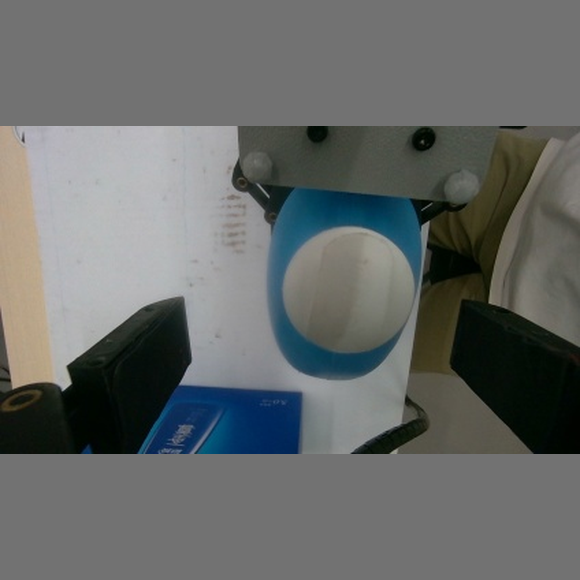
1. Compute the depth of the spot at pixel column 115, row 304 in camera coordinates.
about 0.403 metres
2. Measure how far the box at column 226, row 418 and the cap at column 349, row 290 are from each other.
about 0.330 metres
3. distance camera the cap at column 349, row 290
about 0.067 metres
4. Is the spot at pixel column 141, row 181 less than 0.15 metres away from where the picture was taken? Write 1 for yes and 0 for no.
0
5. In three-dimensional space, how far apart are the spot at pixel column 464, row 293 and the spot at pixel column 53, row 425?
about 0.545 metres
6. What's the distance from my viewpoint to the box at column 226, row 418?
about 0.347 metres
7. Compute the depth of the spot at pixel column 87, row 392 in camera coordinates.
about 0.072 metres
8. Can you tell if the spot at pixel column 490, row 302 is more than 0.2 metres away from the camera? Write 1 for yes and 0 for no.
1
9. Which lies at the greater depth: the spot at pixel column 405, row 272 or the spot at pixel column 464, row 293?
the spot at pixel column 464, row 293
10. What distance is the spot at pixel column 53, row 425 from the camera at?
about 0.061 metres
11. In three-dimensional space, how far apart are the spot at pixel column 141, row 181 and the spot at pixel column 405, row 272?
about 0.392 metres
